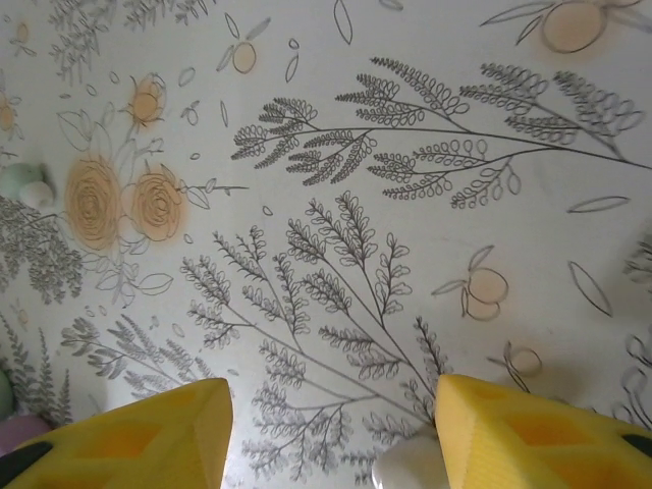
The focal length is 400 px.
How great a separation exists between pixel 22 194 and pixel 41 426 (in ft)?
0.398

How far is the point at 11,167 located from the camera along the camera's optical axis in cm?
17.7

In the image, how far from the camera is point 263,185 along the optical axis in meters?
0.128

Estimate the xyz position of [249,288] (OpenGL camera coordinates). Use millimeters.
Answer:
(-27, -15, -135)

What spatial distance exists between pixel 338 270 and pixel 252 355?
4.7cm

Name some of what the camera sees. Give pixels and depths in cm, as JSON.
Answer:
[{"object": "white earbud", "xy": [406, 468], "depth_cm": 10.5}, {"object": "desk", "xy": [428, 92], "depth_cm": 10.0}, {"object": "tabletop", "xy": [408, 256], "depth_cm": 10.8}]

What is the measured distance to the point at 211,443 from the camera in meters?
0.080

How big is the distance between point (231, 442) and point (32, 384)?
0.143 m

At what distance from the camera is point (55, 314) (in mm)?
196

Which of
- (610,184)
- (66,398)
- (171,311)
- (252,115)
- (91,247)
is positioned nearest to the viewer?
(610,184)

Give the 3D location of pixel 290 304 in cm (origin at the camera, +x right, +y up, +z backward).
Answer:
(-1.2, -1.9, -12.8)

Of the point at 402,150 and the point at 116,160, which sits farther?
the point at 116,160

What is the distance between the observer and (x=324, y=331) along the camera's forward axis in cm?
12.3

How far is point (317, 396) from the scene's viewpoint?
127mm

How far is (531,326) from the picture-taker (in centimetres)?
9.5

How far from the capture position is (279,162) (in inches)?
4.86

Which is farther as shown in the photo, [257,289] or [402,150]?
[257,289]

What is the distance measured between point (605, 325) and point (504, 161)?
1.70 inches
